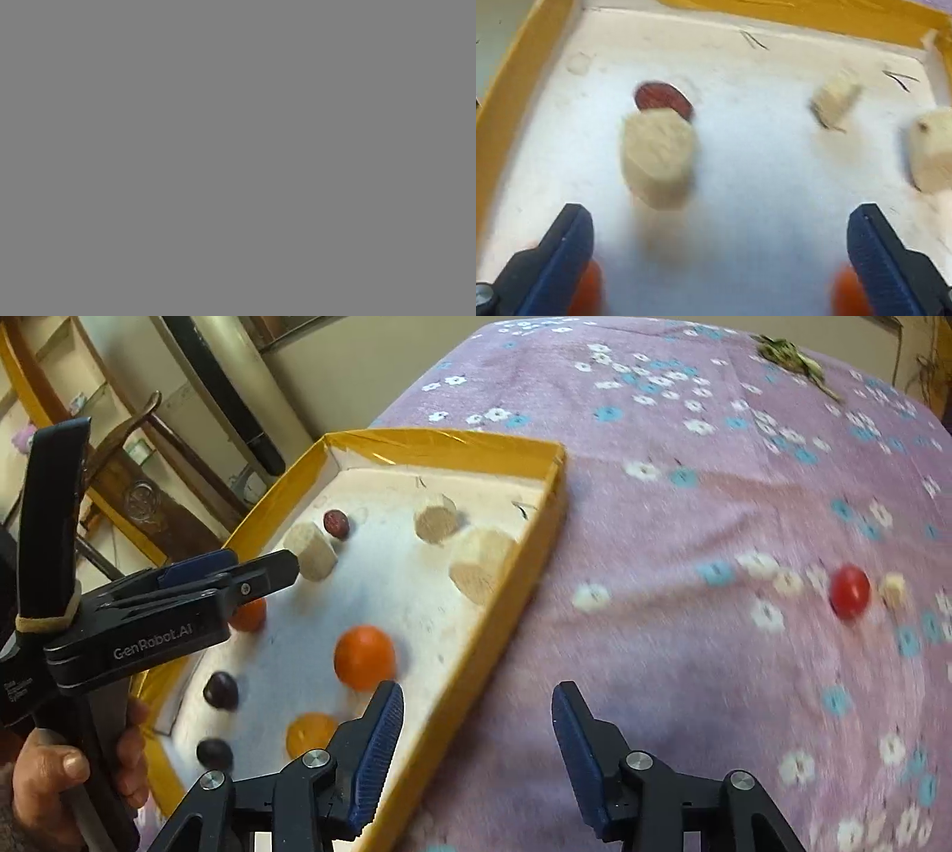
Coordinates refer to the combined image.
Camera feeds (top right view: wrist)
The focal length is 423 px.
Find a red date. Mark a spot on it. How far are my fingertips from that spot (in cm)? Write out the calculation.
Where the fingertips would meet: pixel (717, 207), depth ≈ 13.1 cm
Red date: pixel (657, 96), depth ≈ 19.7 cm
Forward = object depth - fingertip depth = 19.7 - 13.1 = 6.6 cm
Right of the fingertips ≈ -2.8 cm
Down from the fingertips ≈ -3.6 cm
Total distance = √(forward² + right² + down²) = √(6.6² + (-2.8)² + (-3.6)²) = 8.0 cm
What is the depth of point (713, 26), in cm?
24.7
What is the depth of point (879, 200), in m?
0.191
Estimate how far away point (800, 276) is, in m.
0.166
